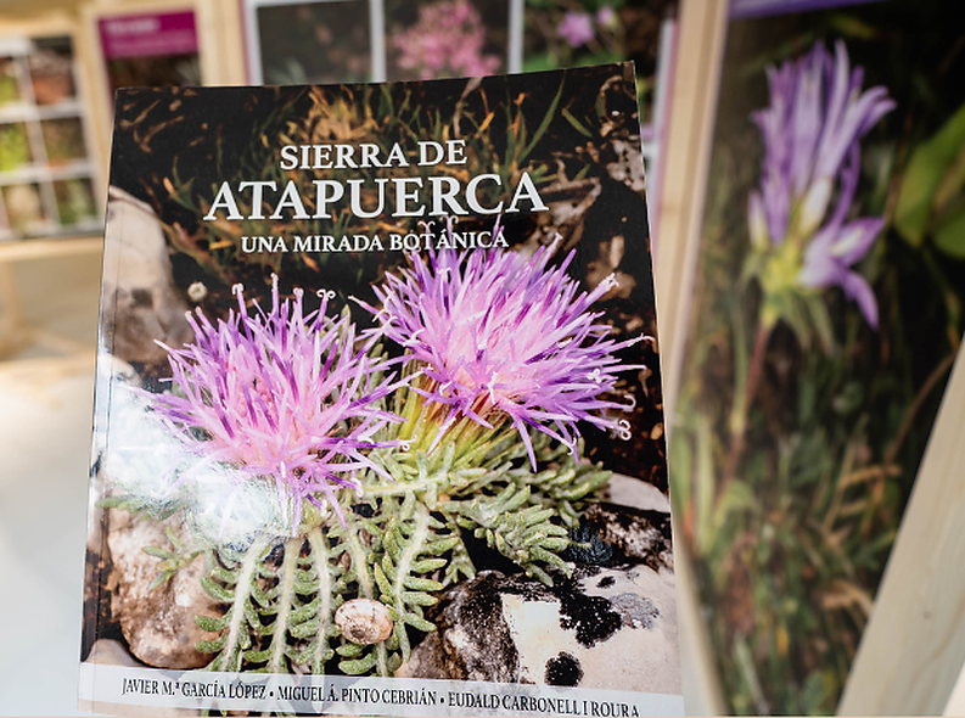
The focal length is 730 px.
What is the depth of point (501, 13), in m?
1.155
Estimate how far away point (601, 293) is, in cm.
56.2
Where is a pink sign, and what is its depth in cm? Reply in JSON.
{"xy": [149, 34], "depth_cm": 168.3}
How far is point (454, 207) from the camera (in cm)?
57.6
